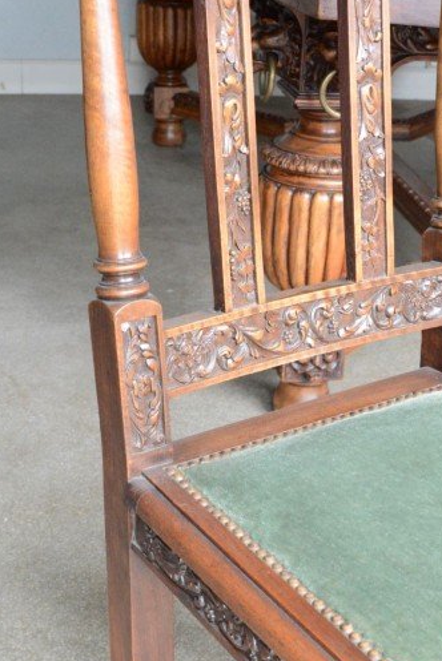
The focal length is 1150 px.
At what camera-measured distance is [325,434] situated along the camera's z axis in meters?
1.17

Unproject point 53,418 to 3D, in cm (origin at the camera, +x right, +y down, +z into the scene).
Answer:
(-33, 18, 230)

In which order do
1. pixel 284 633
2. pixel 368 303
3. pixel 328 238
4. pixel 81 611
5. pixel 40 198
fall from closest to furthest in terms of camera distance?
pixel 284 633
pixel 368 303
pixel 81 611
pixel 328 238
pixel 40 198

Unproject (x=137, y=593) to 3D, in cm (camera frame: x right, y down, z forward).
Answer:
(-8, 26, 115)

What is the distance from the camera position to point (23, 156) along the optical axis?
13.3 ft

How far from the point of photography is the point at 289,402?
7.57 ft

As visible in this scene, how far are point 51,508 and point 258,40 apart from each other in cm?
90

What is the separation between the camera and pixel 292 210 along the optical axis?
2.11 m

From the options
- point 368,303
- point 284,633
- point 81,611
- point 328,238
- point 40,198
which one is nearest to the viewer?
point 284,633

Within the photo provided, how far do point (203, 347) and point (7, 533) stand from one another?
90 cm

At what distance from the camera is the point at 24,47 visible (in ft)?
16.1

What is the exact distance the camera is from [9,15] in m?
4.85

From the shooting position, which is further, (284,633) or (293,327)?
(293,327)

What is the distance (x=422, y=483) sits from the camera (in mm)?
1068

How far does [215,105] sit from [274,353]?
25cm

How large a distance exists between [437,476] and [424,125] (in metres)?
2.56

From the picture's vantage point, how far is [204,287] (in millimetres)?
2938

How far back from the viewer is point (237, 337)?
1.16 metres

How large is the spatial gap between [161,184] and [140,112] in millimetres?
1071

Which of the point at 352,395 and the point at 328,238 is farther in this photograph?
the point at 328,238

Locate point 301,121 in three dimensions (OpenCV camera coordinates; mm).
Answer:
(147, -370, 2136)

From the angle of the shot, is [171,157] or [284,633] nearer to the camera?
[284,633]

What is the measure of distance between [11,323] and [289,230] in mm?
898
